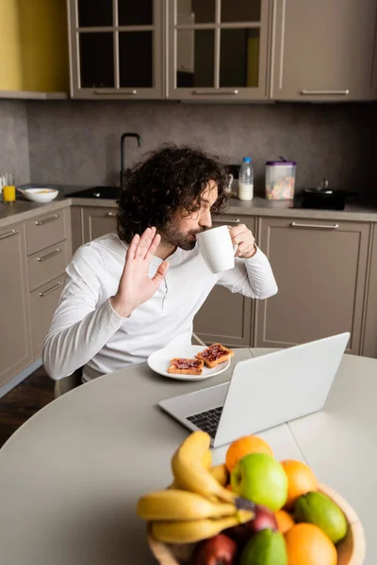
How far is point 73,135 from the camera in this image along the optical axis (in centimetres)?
401

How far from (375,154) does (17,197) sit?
212 cm

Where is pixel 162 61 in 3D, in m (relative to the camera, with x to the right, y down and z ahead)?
(-0.14, -1.23, 3.39)

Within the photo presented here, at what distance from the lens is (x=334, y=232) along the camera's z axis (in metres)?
3.16

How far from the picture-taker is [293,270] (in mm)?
3283

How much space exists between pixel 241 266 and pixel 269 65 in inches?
69.1

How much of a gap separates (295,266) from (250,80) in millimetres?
1043

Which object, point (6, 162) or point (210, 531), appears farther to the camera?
point (6, 162)

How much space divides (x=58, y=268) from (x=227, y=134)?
52.4 inches

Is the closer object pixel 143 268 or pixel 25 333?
pixel 143 268

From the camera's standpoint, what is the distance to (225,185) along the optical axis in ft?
6.29

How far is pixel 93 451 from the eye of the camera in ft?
3.52

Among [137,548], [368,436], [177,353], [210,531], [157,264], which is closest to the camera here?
[210,531]

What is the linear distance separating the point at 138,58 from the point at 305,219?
1332mm

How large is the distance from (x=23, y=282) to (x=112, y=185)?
1.19 meters

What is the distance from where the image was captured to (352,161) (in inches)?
143

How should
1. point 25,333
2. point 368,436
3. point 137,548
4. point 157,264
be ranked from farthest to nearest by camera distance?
point 25,333, point 157,264, point 368,436, point 137,548

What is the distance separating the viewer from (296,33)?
10.5 ft

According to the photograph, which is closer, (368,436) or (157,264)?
(368,436)

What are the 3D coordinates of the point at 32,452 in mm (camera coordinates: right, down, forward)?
(-275, 300, 1071)

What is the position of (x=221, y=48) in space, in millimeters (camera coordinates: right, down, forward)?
(183, -1280, 3316)

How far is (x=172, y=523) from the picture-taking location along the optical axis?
671 millimetres

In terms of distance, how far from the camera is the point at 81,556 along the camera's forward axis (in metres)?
0.82
